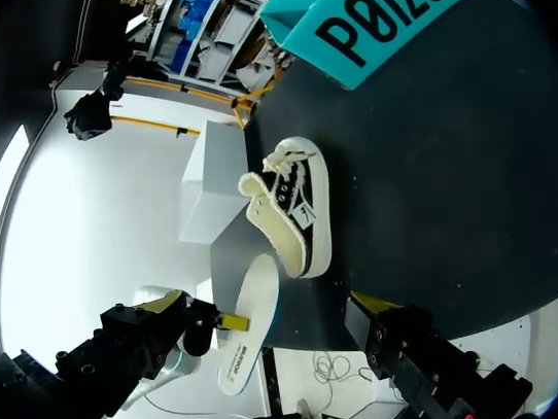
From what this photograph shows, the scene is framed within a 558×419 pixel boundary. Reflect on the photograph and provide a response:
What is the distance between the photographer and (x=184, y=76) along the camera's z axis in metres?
1.928

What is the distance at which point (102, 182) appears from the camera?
4.537 feet

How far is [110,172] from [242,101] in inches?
59.96

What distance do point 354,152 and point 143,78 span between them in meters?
2.301

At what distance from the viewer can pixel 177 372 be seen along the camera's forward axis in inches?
11.63

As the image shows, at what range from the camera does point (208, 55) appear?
1.690 metres

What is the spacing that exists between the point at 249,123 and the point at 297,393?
6.052ft

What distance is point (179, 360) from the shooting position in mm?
304

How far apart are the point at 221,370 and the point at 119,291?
140.1 cm

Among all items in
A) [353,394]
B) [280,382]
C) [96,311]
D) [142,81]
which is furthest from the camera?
[142,81]

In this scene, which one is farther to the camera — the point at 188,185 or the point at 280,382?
the point at 280,382

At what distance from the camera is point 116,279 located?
1.181 m

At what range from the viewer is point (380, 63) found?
0.889ft

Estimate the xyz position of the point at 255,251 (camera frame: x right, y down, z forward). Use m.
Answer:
(-0.058, 0.106, 0.538)

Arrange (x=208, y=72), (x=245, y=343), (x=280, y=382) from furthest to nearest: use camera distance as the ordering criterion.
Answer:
(x=208, y=72)
(x=280, y=382)
(x=245, y=343)

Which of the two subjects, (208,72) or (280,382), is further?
(208,72)

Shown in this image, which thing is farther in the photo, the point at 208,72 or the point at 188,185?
the point at 208,72

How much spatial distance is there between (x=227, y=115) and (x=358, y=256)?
7.883ft

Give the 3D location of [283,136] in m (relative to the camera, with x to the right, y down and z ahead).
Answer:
(0.012, -0.176, 0.505)

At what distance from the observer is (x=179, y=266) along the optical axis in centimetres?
151.1

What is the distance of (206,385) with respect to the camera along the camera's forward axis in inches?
46.40

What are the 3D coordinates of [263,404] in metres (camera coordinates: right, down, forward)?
(-0.111, 1.662, 1.302)

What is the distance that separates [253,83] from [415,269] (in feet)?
8.745
